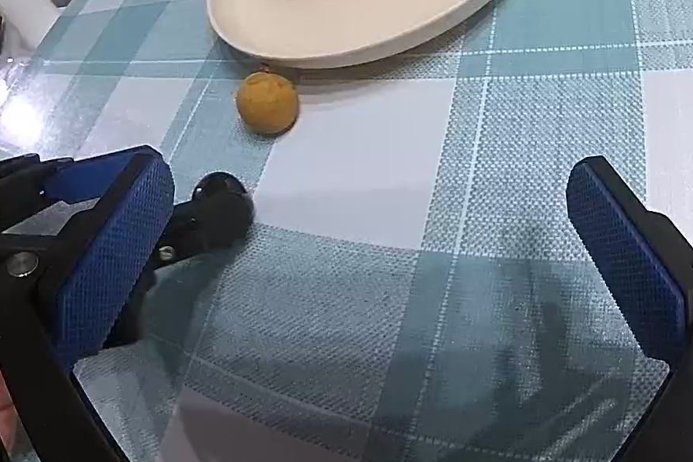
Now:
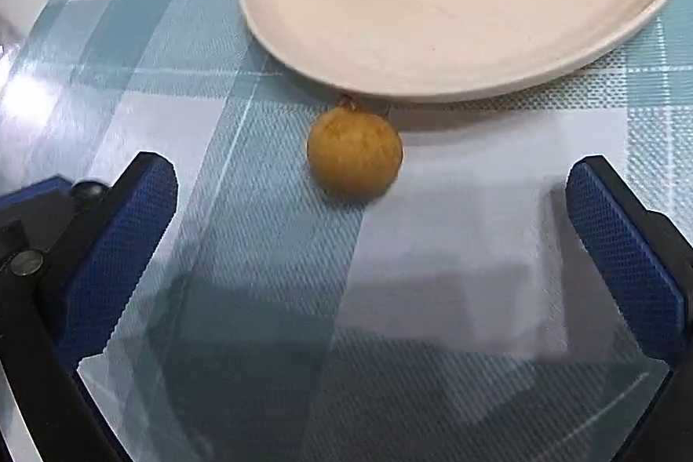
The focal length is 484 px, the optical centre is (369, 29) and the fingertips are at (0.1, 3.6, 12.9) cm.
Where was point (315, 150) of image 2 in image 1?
[239, 96]
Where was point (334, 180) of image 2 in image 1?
[250, 116]
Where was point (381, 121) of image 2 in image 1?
[282, 77]
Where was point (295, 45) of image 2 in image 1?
[245, 38]
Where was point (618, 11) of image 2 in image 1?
[459, 12]
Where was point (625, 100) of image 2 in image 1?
[456, 72]
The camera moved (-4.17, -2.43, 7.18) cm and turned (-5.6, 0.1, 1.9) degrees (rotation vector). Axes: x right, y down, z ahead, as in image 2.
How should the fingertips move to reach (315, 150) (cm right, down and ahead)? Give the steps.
Same point in image 1: (239, 96)
Lens distortion: small
With the camera's turn undone = (239, 96) rotated by (5.6, -0.1, -1.9) degrees = (241, 53)
Parallax in y = 53 - 150 = -97 px
Pixels from centre = 53 - 29 = 24 px
Depth = (focal length * move down - pixels from centre * move ahead) / parallax = (484 * (-2.43) - 24 * 7.18) / (-97) = (-1176.12 - 172.32) / (-97) = -1348.44 / (-97) = 13.9 cm
Right of the camera = (x - centre x) * depth / focal length = (315 - 369) * 13.9 / 484 = -1.6 cm
Down from the camera = (y - centre y) * depth / focal length = (150 - 29) * 13.9 / 484 = 3.5 cm
From the fingertips = (right, down, depth) - fingertips = (-1.6, 3.5, 13.9) - (0.1, 3.6, 12.9) = (-1.7, -0.1, 1.0) cm
Between the fingers? maybe
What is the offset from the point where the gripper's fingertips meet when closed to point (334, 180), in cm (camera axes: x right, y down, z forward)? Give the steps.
Same point in image 1: (250, 116)
Lens distortion: small
With the camera's turn undone = (250, 116) rotated by (5.6, -0.1, -1.9) degrees = (253, 72)
Parallax in y = 72 - 180 = -108 px
Pixels from centre = 72 - 29 = 43 px
Depth = (focal length * move down - pixels from centre * move ahead) / parallax = (484 * (-2.43) - 43 * 7.18) / (-108) = (-1176.12 - 308.74) / (-108) = -1484.86 / (-108) = 13.7 cm
Right of the camera: about -1.0 cm
Down from the camera: about 4.5 cm
From the fingertips = (right, down, depth) - fingertips = (-1.0, 4.5, 13.7) - (0.1, 3.6, 12.9) = (-1.1, 0.9, 0.8) cm
Between the fingers? maybe
